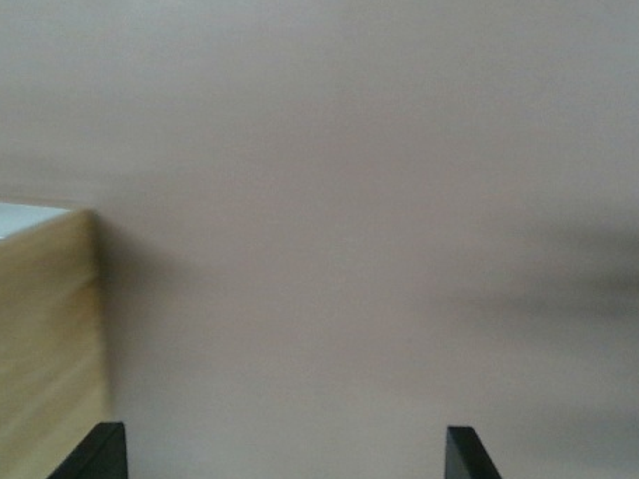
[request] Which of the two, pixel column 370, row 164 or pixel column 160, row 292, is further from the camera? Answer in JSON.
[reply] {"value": "pixel column 160, row 292"}
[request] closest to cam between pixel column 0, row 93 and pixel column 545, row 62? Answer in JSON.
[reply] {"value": "pixel column 545, row 62"}
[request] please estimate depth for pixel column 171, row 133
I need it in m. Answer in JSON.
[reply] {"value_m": 0.522}
